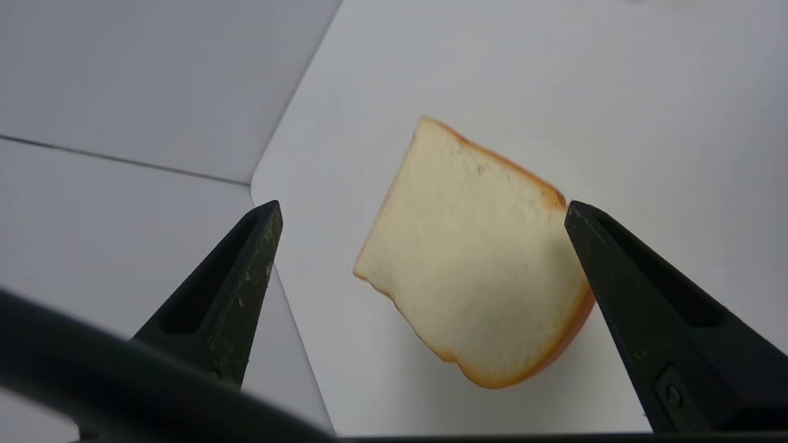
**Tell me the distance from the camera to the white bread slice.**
19.7 cm

